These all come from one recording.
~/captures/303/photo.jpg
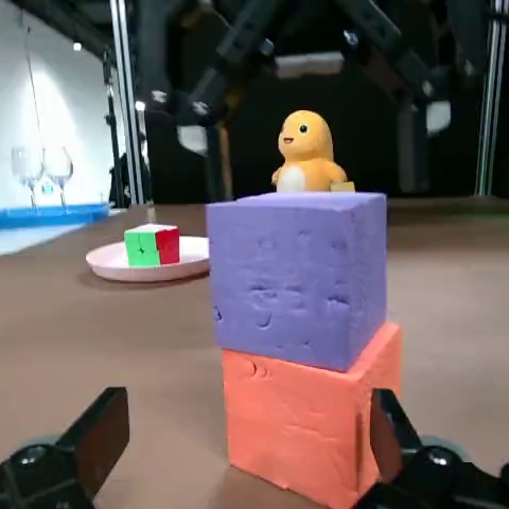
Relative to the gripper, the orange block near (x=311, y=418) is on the right.
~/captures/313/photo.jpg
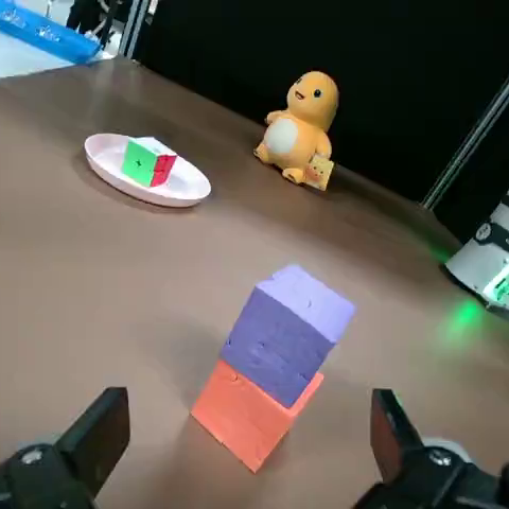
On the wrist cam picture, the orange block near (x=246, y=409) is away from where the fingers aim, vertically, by 6 centimetres down.
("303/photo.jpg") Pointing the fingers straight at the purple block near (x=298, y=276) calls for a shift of 2 centimetres right and 4 centimetres up.
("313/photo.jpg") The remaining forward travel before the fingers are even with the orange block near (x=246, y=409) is 11 centimetres.
